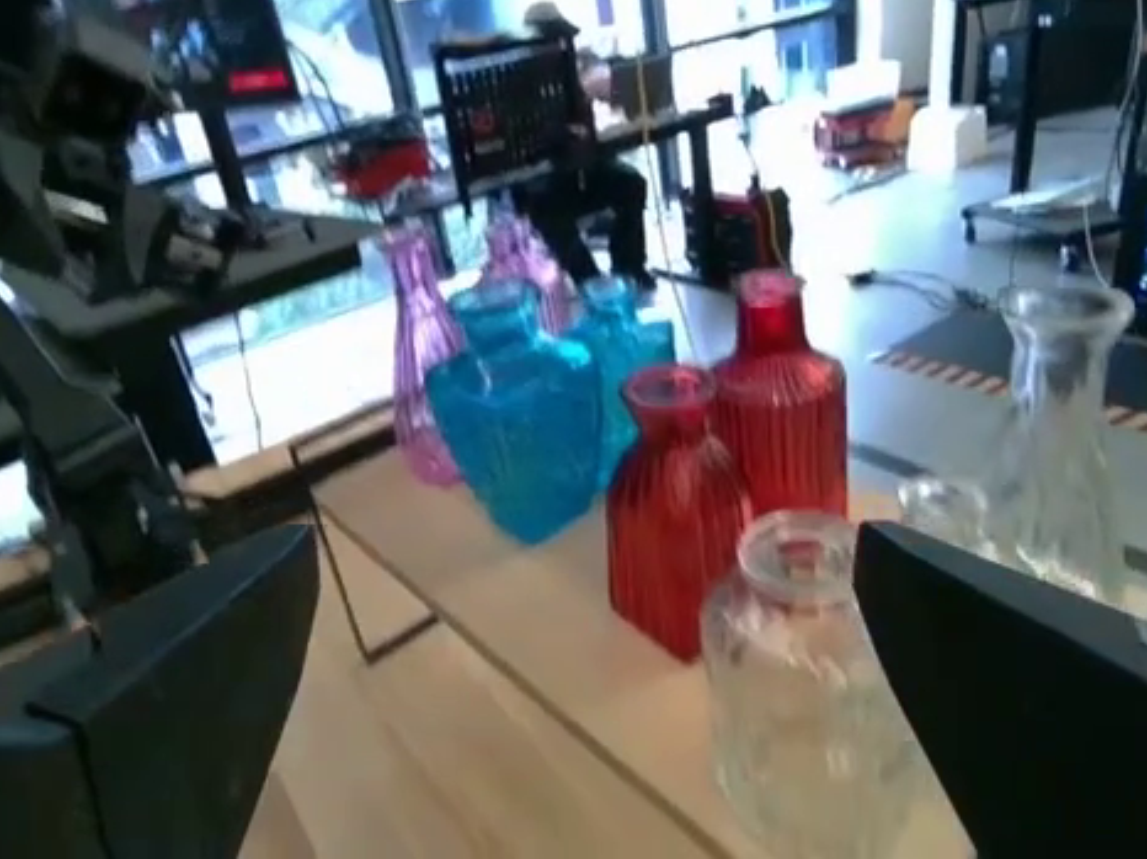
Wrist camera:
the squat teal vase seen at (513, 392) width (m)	0.084
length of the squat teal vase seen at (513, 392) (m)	0.128
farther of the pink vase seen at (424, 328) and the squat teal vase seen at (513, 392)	pink vase
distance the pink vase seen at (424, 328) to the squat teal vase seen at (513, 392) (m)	0.109
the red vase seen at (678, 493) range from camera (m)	0.304
